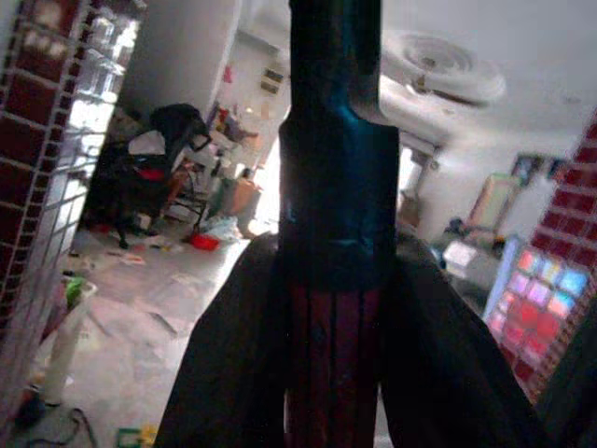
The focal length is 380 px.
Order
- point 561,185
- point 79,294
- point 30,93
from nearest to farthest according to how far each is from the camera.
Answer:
point 30,93 < point 561,185 < point 79,294

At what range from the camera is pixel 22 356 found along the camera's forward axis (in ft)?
1.993

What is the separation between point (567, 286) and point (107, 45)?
88.2cm

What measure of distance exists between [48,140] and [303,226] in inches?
19.93

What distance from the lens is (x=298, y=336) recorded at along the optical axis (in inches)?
2.90

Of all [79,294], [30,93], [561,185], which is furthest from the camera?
[79,294]

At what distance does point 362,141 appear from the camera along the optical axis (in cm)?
6.3

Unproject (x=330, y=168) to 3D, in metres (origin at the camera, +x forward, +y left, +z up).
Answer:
(0.064, -0.005, 0.009)

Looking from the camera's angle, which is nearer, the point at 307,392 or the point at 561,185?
the point at 307,392

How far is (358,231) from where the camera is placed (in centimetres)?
6.7

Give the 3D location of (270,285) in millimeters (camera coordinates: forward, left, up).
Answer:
(69, 5, -11)

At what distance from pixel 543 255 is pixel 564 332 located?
6.73 inches

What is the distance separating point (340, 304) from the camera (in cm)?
7.0

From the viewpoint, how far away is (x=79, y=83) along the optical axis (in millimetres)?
463

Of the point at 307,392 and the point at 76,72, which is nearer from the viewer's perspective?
the point at 307,392

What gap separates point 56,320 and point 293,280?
100.5 cm

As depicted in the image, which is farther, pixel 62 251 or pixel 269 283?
pixel 62 251

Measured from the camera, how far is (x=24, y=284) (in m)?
0.509

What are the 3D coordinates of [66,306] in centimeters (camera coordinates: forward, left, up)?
(93.1, 57.5, -20.8)

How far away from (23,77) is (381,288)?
0.526 m

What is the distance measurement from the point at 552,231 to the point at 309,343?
0.909 metres

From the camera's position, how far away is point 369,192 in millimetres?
65

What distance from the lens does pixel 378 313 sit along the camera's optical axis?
2.90 inches
